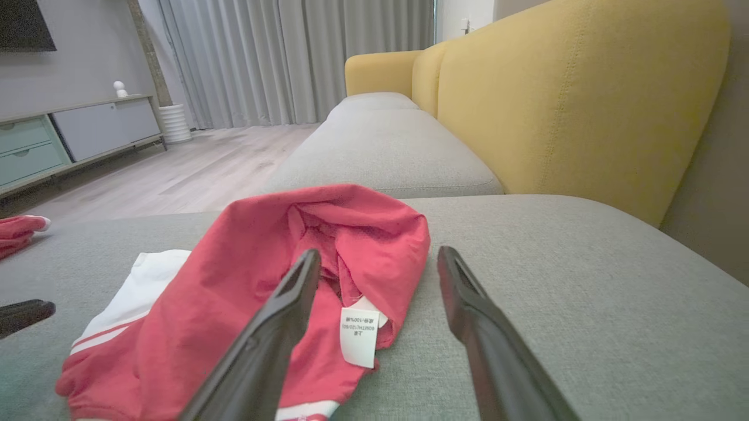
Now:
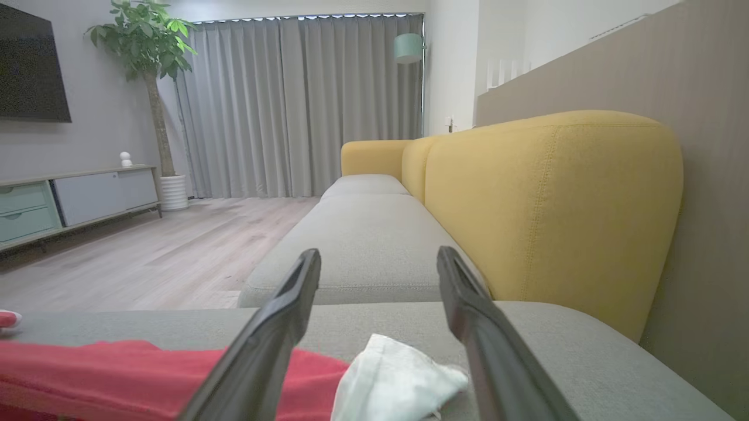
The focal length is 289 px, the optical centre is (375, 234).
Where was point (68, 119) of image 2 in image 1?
[52, 47]
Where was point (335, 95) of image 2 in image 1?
[335, 0]
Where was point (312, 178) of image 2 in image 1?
[316, 103]
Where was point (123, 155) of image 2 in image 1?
[116, 85]
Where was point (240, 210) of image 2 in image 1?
[244, 140]
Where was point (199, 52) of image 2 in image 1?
out of view
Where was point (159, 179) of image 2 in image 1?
[157, 109]
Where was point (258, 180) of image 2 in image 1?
[260, 108]
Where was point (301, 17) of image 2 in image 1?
out of view
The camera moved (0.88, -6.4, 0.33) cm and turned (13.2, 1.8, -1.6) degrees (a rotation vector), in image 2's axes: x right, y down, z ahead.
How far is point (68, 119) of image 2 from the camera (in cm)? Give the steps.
In image 1: (52, 47)
Lens distortion: too large to triangulate
Depth ~ 211.6 cm
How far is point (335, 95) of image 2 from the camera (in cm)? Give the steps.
In image 1: (335, 0)
Lens distortion: small
With the camera's turn undone = (335, 0) rotated by (-13.2, -1.8, 1.6) degrees = (337, 93)
Disparity in x = 337 - 335 = 2 px, too small to triangulate
Depth ~ 351.7 cm
